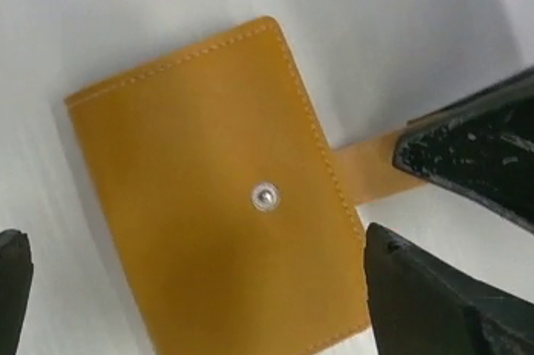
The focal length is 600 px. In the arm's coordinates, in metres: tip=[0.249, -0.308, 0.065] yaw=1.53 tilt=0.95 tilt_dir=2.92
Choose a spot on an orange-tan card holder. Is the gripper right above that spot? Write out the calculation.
Orange-tan card holder: at (214, 220)
Where the gripper would land: (166, 235)
Offset right in the image ≈ 0.016 m
Offset up in the image ≈ 0.005 m
Image right, in the arm's axes = (cos(yaw), sin(yaw)) = (cos(1.53), sin(1.53)) = (0.041, 0.999)
Image up, in the arm's axes = (-sin(yaw), cos(yaw)) = (-0.999, 0.041)
Move = offset right × image right + offset up × image up = 0.016 × (0.041, 0.999) + 0.005 × (-0.999, 0.041) = (-0.004, 0.016) m
Goal = tip + move = (0.249, -0.308) + (-0.004, 0.016) = (0.245, -0.292) m
Distance to move = √((-0.004)² + 0.016²) = 0.016 m
Lined up (within 0.02 m)? 0.016 < 0.02, so yes
